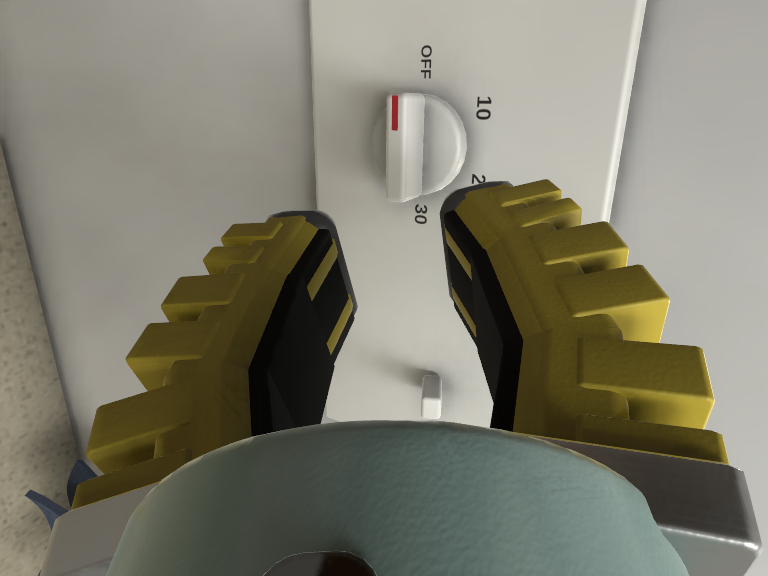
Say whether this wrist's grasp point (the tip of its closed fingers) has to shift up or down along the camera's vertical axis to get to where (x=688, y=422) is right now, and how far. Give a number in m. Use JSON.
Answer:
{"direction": "down", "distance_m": 0.020}

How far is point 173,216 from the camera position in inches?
11.00

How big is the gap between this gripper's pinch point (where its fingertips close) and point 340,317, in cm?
1.7

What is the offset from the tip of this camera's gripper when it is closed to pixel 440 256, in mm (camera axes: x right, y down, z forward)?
(20, -10, 82)

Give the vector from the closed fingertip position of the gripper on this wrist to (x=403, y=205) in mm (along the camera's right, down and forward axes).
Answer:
(5, -31, 83)

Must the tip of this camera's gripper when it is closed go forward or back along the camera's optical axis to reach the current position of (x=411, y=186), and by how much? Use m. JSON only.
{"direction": "forward", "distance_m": 0.059}

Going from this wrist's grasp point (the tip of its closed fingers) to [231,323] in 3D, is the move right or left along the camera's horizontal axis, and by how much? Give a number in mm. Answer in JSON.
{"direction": "left", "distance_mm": 30}

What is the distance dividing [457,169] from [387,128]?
30mm

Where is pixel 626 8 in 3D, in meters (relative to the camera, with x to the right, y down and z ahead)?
(0.071, -0.082, 0.147)

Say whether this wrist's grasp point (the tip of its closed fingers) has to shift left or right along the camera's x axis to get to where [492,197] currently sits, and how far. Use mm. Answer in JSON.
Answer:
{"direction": "right", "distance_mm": 20}

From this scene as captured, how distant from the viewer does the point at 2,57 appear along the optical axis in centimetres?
31.0

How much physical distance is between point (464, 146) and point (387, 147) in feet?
0.09

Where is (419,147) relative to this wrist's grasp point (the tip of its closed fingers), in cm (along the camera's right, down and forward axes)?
(1.0, -4.7, 5.9)

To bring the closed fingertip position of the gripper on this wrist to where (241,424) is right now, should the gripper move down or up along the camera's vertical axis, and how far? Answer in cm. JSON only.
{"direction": "down", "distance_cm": 2.2}

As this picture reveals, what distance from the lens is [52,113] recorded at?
0.994 ft

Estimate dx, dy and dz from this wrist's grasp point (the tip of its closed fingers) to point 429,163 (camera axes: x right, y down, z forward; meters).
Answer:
(0.014, -0.043, 0.063)

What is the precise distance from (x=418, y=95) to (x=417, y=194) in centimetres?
3.4

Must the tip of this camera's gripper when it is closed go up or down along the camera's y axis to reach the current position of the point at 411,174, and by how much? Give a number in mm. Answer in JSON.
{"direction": "up", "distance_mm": 37}

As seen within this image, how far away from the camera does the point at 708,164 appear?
0.508 ft

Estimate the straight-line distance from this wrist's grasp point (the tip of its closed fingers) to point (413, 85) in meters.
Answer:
0.10
